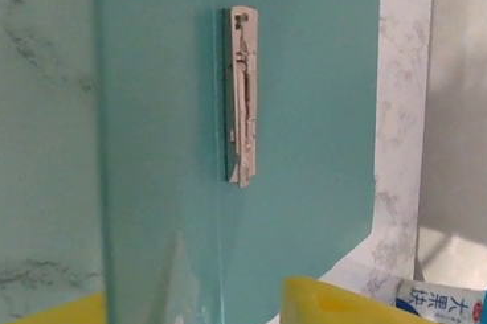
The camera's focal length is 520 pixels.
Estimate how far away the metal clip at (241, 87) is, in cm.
28.6
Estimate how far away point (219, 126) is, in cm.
28.4
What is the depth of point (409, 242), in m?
0.603
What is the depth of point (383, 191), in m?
0.509
